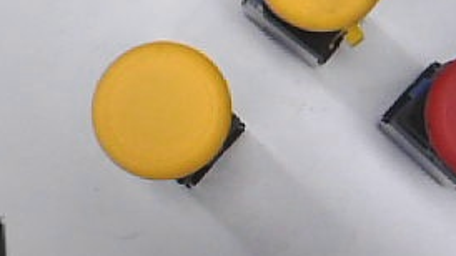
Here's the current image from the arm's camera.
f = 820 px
**Question:** Give me the depth of the yellow button near column 162, row 98.
(a) 13.3 cm
(b) 22.2 cm
**Answer:** b

**Question:** 2.3 cm wide hole, the yellow button near column 162, row 98 pass or not
(a) No
(b) Yes
**Answer:** a

